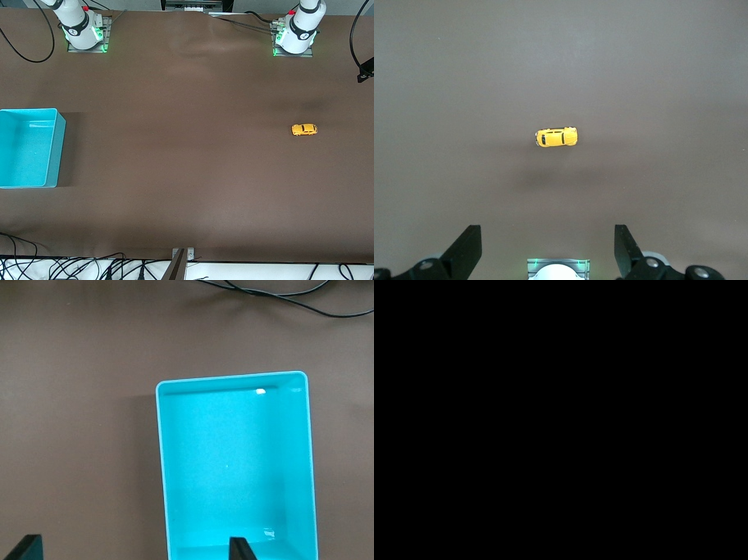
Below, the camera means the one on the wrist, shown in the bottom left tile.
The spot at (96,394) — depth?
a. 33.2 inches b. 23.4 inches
b
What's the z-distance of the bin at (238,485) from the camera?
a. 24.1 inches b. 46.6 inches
a
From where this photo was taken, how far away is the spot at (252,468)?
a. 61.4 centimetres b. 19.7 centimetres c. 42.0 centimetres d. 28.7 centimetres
a
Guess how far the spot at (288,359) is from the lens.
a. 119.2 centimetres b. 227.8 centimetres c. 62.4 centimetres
c
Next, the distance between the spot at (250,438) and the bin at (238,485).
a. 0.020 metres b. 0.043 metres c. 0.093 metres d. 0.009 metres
c
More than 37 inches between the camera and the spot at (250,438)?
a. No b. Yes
a
